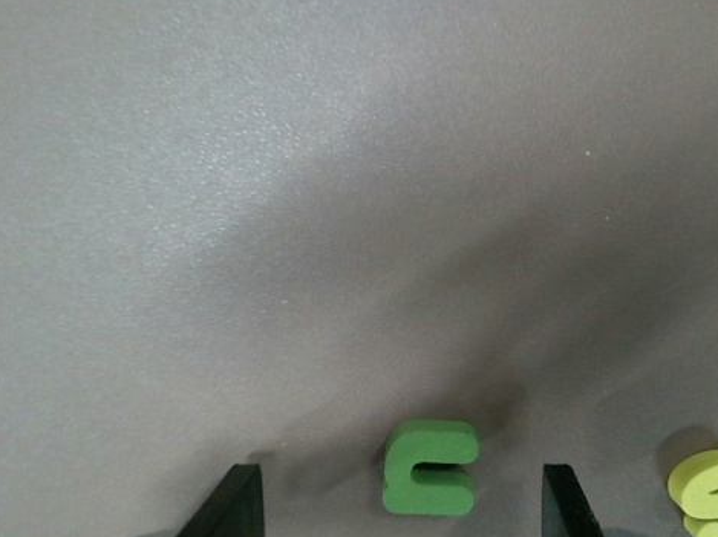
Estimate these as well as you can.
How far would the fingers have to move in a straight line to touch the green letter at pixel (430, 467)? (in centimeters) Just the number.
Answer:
1.2
